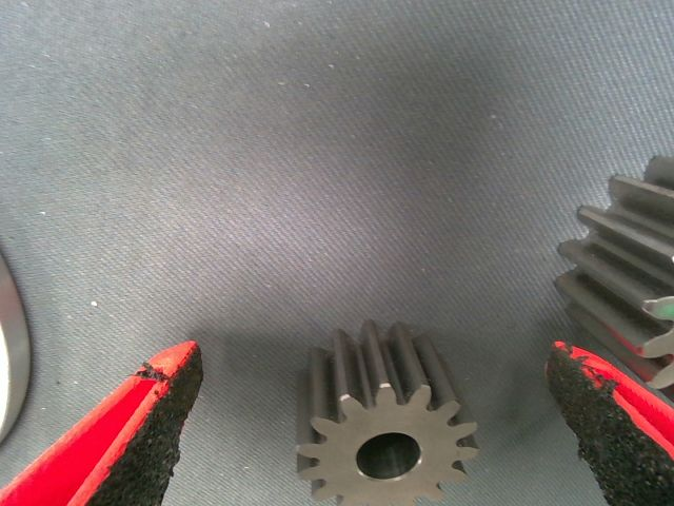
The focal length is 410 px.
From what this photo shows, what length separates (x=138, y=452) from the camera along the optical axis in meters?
0.068

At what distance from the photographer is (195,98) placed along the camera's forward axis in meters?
0.083

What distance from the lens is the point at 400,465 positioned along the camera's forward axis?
0.097 m

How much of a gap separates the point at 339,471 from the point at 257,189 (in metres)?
0.067

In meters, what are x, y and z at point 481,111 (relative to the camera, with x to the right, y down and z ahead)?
(0.030, -0.030, 0.089)

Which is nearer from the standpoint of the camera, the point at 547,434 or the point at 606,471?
the point at 606,471

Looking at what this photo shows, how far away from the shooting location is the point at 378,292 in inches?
4.09

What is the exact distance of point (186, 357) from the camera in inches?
3.49

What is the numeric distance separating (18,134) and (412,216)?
0.282 feet

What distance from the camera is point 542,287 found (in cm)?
10.7

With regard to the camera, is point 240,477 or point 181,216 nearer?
point 181,216

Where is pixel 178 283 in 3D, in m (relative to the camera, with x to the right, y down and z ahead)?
(-0.040, 0.009, 0.098)

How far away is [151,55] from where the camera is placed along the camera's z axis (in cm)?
7.9

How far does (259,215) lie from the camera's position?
0.094 m

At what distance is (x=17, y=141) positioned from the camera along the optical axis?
0.083m

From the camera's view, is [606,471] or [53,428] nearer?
[606,471]

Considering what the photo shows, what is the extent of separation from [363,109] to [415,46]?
0.63 inches

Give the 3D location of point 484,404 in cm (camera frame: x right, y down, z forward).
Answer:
(4.3, 4.7, 12.2)

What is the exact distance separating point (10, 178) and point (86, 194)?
0.015 meters
